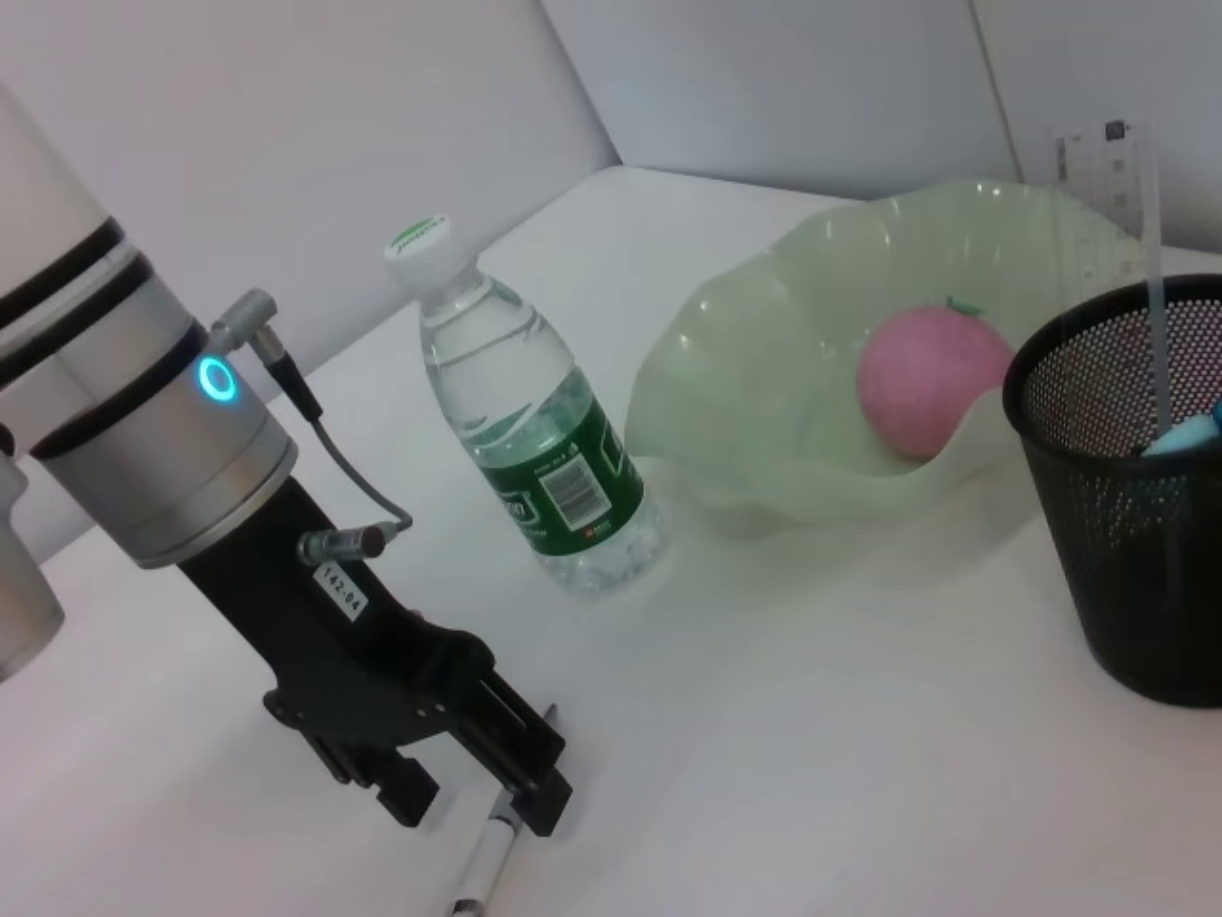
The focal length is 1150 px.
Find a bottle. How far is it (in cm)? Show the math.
Pixel: (516, 400)
Endpoints: (416, 224), (621, 583)
Size in the image = sqrt((621 - 416)^2 + (583 - 224)^2) = 413 px
Physical size ≈ 17.9 cm
Depth = focal length * physical size / size in the image = 1150 * 17.9 / 413 = 49.8 cm
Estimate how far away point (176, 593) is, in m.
0.701
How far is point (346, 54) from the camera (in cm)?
82.6
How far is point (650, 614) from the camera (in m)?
0.496
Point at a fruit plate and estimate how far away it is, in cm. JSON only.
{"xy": [745, 392], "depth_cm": 56.1}
